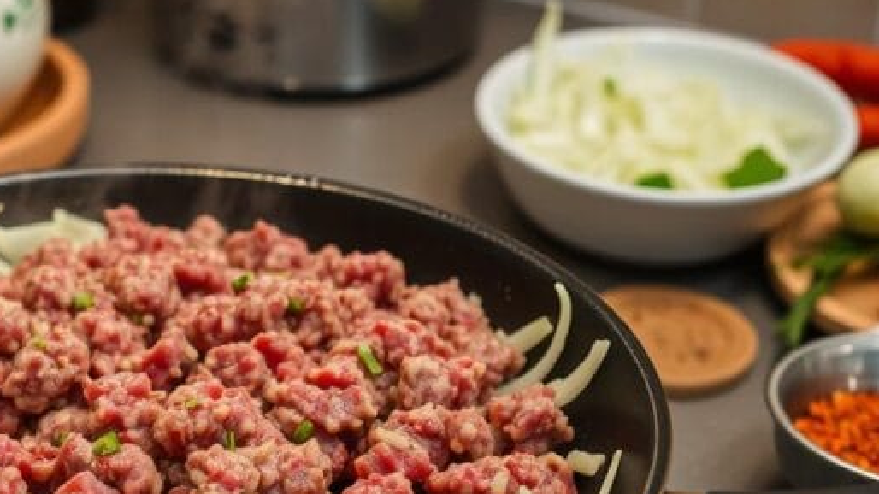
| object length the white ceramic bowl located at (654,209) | 13.3 cm |
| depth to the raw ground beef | 69.3 cm |
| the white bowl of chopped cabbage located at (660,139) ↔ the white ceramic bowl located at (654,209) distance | 5.4 cm |
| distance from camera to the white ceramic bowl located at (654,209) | 87.1 cm |
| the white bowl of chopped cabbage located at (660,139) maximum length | 14.0 cm |
